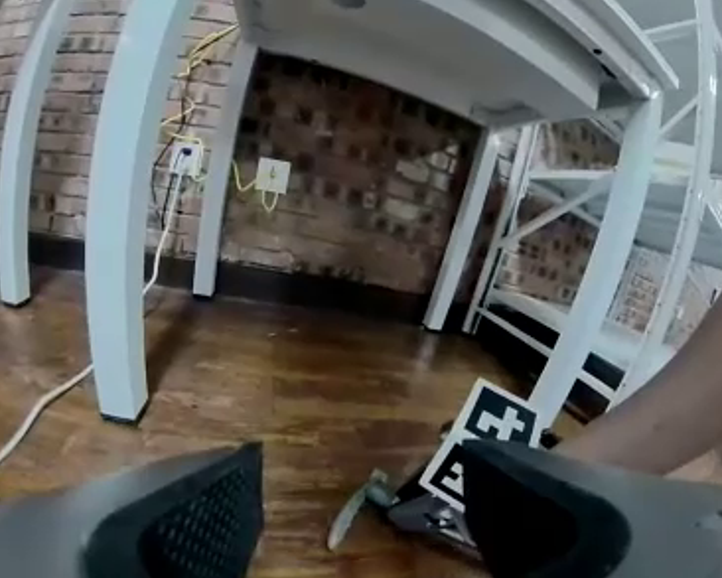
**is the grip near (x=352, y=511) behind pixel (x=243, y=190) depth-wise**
no

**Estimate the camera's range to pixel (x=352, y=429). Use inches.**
17.1 in

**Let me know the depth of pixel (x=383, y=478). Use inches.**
13.0 in

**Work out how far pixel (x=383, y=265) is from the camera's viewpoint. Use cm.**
93.8 cm

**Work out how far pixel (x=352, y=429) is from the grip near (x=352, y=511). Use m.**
0.158 m

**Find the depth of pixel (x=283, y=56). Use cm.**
68.9 cm

